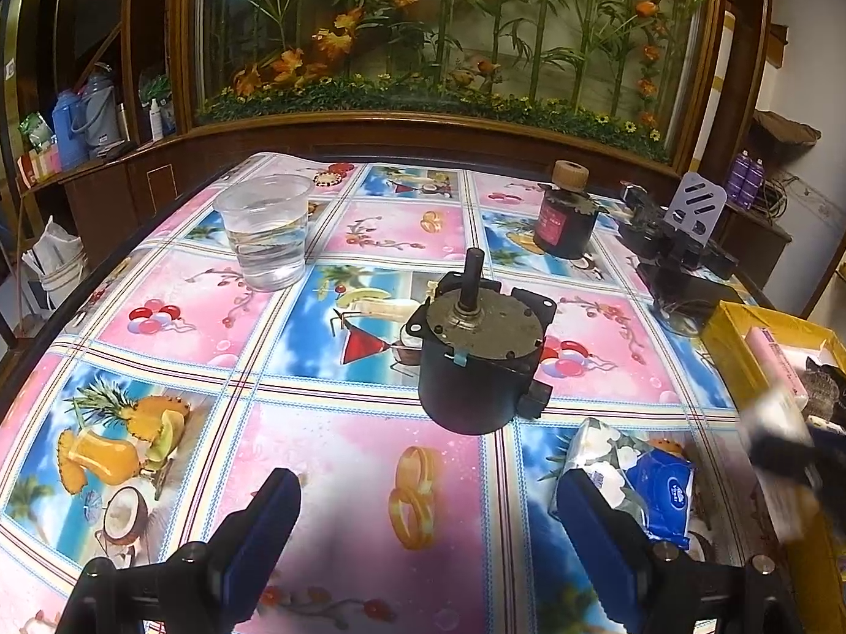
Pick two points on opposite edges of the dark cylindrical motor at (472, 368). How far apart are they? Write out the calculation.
Actual size ≈ 8.4 cm
Edges: (436, 421), (527, 291)
Size in the image = √((527 - 436)² + (421 - 291)²) = 159 px
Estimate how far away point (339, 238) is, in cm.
33.5
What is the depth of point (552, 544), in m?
0.159
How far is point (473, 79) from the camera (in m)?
0.958
